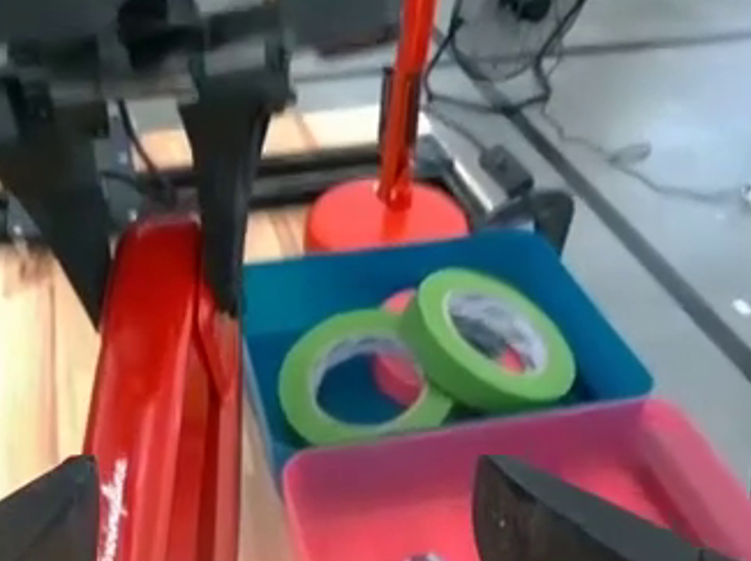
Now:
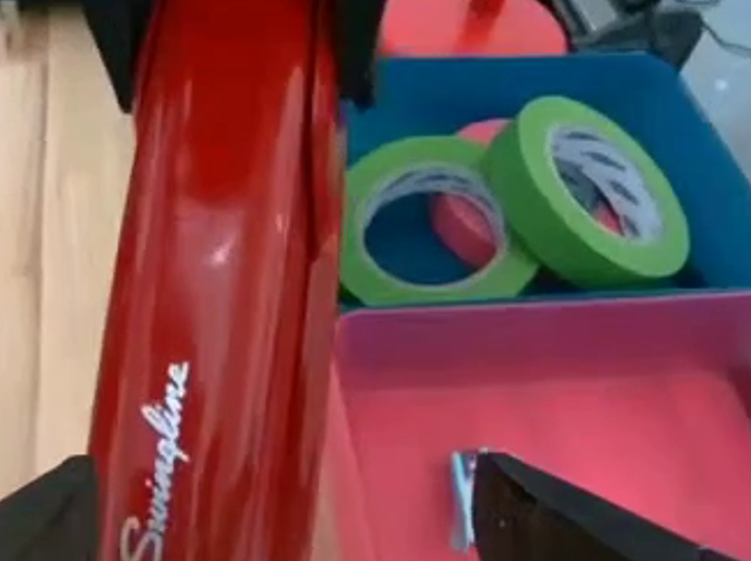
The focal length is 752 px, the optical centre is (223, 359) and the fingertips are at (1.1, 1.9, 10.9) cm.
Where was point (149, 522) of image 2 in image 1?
[105, 550]
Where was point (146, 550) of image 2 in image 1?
out of view
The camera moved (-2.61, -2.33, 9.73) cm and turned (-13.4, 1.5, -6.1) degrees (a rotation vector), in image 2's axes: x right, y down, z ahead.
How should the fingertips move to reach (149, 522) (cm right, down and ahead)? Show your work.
Match in image 1: (105, 550)
Lens distortion: small
Corrected for the turn = (105, 550) rotated by (13.4, -1.5, 6.1) degrees = (78, 357)
Disparity in y = 357 - 522 = -165 px
Pixels from centre = 357 - 359 = -2 px
Depth = (focal length * move down - pixels from centre * move ahead) / disparity = (752 * (-2.33) - (-2) * 9.73) / (-165) = (-1752.16 - (-19.46)) / (-165) = -1732.7 / (-165) = 10.5 cm
Right of the camera = (x - centre x) * depth / focal length = (149 - 223) * 10.5 / 752 = -1.0 cm
Down from the camera = (y - centre y) * depth / focal length = (522 - 359) * 10.5 / 752 = 2.3 cm
From the fingertips = (right, down, depth) - fingertips = (-1.0, 2.3, 10.5) - (1.1, 1.9, 10.9) = (-2.1, 0.4, -0.4) cm
Would the fingertips close on that exact spot? maybe
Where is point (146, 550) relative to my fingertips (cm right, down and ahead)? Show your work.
Match in image 1: out of view, so can't triangulate
Depth ~ 11.4 cm
Right of the camera = (x - centre x) * depth / focal length = (146 - 223) * 11.4 / 752 = -1.2 cm
Down from the camera = (y - centre y) * depth / focal length = (550 - 359) * 11.4 / 752 = 2.9 cm
From the fingertips = (right, down, depth) - fingertips = (-1.2, 2.9, 11.4) - (1.1, 1.9, 10.9) = (-2.3, 1.0, 0.5) cm
Would the fingertips close on that exact spot? maybe
